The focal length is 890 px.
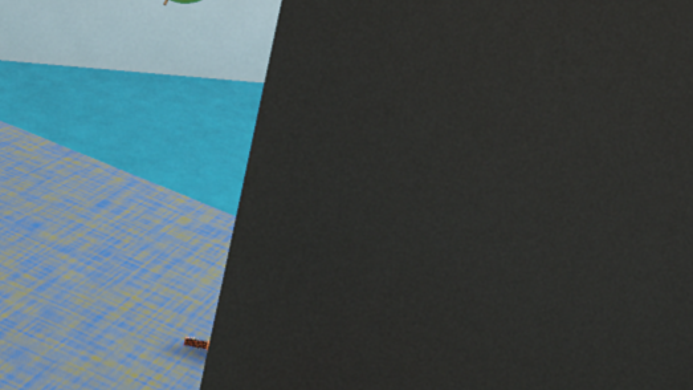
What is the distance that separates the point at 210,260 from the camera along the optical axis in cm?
80.1

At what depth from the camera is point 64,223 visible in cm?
80.2

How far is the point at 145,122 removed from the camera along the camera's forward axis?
2640 millimetres

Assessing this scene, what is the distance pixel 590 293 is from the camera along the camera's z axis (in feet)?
1.226

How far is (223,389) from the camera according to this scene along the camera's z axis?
487 mm

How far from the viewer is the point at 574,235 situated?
0.368 metres

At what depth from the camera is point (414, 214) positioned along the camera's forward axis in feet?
1.310

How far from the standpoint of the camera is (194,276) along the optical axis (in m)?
0.775

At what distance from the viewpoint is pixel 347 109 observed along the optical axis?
397mm
